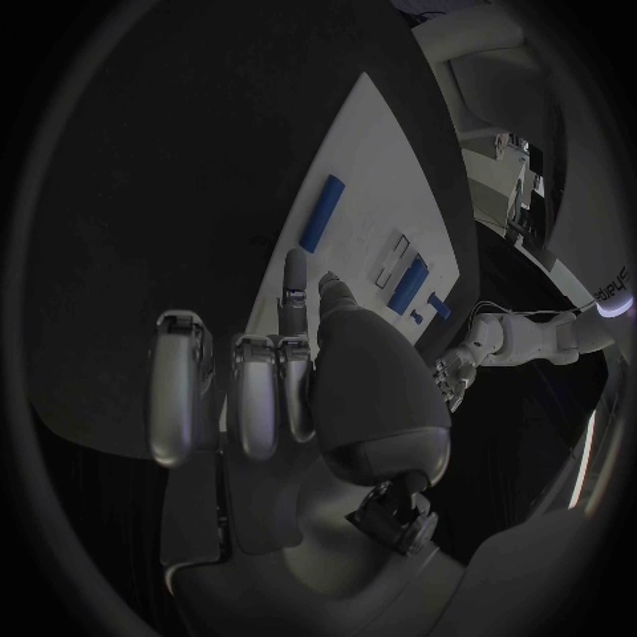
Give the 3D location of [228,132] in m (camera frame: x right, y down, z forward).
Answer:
(-0.056, -0.097, 0.084)

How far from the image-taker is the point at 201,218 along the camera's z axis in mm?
105

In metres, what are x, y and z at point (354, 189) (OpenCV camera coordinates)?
(0.035, -0.090, 0.139)

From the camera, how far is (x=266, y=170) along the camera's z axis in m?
0.107

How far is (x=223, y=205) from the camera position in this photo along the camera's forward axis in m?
0.108

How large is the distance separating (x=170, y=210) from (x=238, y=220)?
51 mm

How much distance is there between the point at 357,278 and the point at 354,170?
93 millimetres

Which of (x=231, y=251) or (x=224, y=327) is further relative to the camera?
(x=224, y=327)

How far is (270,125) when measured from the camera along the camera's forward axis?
0.301 ft

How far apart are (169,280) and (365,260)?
189 millimetres

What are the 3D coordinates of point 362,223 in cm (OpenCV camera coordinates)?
(4.7, -7.3, 16.1)

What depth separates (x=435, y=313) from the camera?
36.3cm

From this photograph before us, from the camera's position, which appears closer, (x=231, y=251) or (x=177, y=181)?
(x=177, y=181)

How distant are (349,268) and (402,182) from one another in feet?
0.314

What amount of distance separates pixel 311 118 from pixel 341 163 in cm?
3.8

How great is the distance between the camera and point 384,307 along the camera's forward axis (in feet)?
0.802

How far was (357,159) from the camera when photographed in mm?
125

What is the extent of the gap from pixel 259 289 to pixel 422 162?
20.8 centimetres

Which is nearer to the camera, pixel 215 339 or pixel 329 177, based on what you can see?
pixel 329 177

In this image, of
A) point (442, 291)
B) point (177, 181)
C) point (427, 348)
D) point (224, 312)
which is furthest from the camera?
point (427, 348)

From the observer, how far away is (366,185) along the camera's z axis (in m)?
0.141

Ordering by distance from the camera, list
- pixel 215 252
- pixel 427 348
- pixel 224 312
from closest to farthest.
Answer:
pixel 215 252, pixel 224 312, pixel 427 348

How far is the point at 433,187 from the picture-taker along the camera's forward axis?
174 mm
